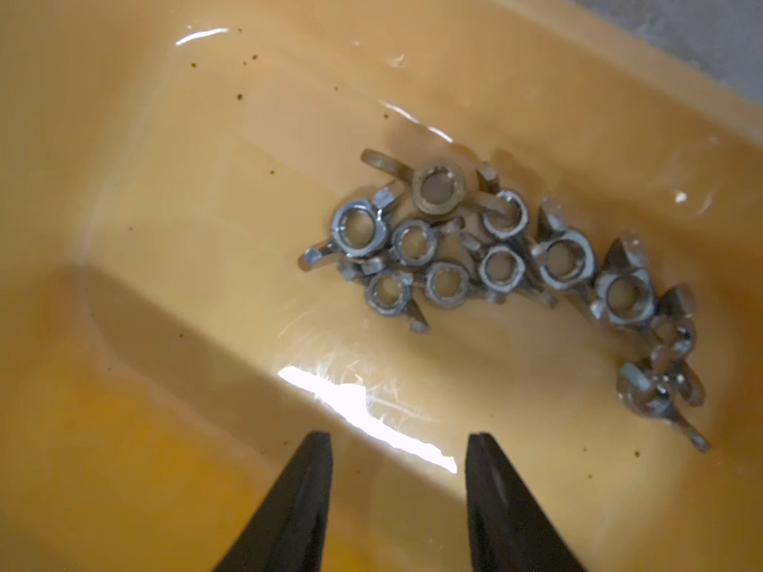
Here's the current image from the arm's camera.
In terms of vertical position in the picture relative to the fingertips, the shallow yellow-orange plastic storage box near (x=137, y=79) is further up.
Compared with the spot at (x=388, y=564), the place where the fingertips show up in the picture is higher.
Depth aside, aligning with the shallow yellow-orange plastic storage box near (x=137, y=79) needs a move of 9.5 centimeters to the left and 7.6 centimeters up.
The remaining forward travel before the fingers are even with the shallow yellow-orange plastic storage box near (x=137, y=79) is 8.3 centimeters.
